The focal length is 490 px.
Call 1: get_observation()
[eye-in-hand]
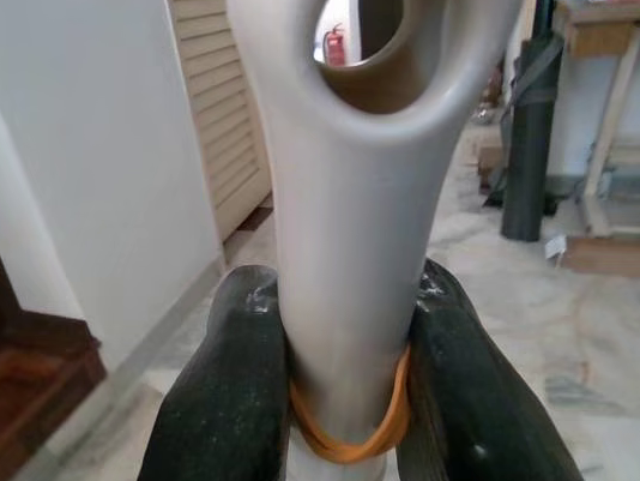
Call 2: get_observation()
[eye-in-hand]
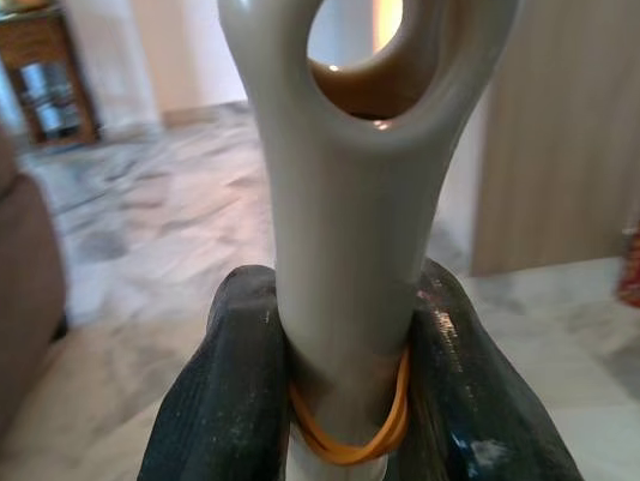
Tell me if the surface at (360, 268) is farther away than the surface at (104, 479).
nope
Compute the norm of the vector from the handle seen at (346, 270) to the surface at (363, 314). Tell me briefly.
Around 0.8 centimetres, point to point.
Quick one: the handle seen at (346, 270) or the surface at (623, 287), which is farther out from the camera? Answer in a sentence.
The more distant is the surface at (623, 287).
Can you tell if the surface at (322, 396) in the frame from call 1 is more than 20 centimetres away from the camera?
nope
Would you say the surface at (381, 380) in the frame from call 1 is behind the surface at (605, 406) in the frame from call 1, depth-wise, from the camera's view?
nope
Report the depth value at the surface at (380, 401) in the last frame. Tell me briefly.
Roughly 7.6 centimetres from the viewpoint.
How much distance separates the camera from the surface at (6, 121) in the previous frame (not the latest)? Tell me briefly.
Estimated at 87.8 centimetres.
